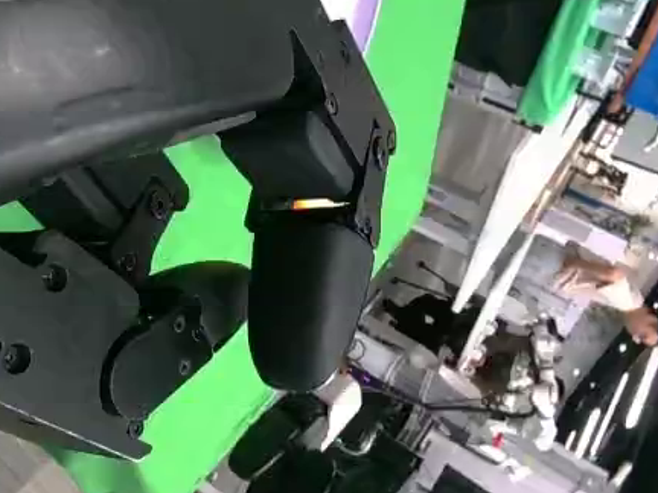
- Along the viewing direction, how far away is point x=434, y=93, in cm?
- 80.4 cm
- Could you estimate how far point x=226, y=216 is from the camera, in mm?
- 480 mm
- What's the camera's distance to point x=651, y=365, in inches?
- 201.4 in
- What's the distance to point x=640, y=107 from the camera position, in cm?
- 128.4 cm
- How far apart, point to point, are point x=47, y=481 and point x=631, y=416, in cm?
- 488.7 cm
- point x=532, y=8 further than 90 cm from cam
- yes
